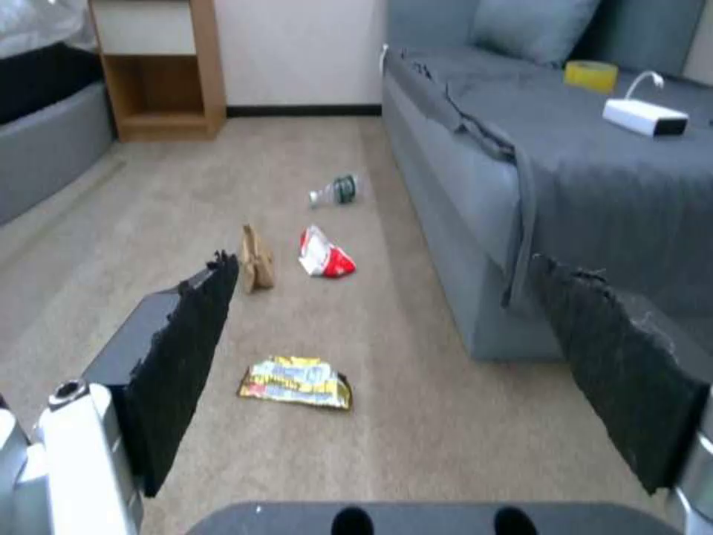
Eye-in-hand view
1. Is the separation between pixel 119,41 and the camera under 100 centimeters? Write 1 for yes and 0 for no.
0
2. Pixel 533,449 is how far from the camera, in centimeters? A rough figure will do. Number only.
57
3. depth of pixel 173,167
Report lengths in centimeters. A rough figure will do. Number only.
139
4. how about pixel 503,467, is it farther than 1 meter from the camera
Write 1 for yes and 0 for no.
0
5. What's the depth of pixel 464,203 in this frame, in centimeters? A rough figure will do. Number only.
64
